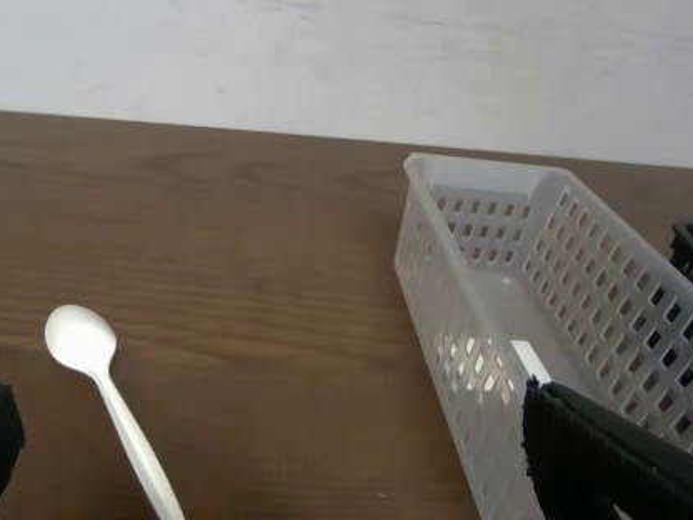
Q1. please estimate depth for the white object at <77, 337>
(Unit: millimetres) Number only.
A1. 322

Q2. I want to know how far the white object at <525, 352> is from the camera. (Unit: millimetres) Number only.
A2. 360

